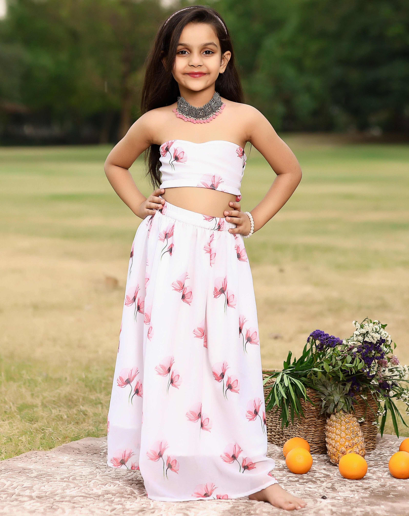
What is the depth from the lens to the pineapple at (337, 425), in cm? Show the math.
Edges: (322, 376), (338, 464)
Actual size parallel to the image plane ≈ 42.6 cm
Size in the image = √((338 - 322)² + (464 - 376)²) = 89 px
Focal length ≈ 670 px
Depth = focal length × actual size / size in the image = 670 × 42.6 / 89 = 320.7 cm
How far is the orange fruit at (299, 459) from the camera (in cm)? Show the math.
Edges: (285, 460), (312, 460)
Actual size parallel to the image plane ≈ 12.2 cm
Size in the image = 312 - 285 = 27 px
Depth = focal length × actual size / size in the image = 670 × 12.2 / 27 = 302.7 cm
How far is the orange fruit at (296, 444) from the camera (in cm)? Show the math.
Edges: (282, 450), (309, 444)
Actual size parallel to the image plane ≈ 12.8 cm
Size in the image = √((309 - 282)² + (450 - 444)²) = 28 px
Depth = focal length × actual size / size in the image = 670 × 12.8 / 28 = 306.3 cm
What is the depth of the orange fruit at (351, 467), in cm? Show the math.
Edges: (338, 466), (367, 466)
Actual size parallel to the image plane ≈ 12.5 cm
Size in the image = 367 - 338 = 29 px
Depth = focal length × actual size / size in the image = 670 × 12.5 / 29 = 288.8 cm
